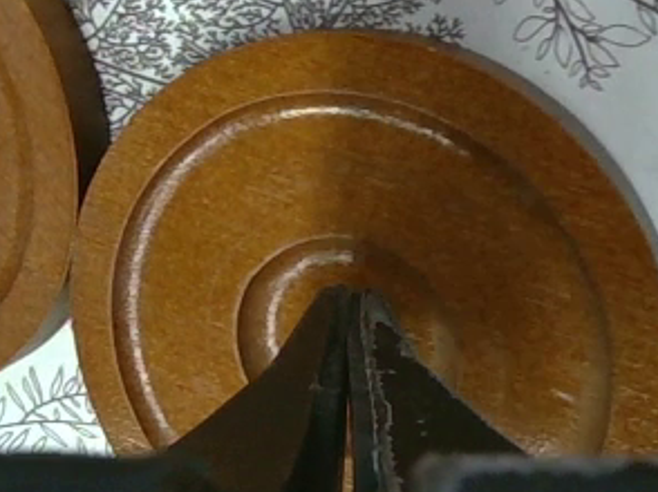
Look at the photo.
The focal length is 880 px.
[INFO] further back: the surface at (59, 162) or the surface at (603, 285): the surface at (59, 162)
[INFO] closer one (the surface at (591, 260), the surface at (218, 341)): the surface at (591, 260)
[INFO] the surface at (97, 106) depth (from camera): 16.4 cm
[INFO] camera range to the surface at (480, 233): 13.7 cm
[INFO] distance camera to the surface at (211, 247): 15.5 cm
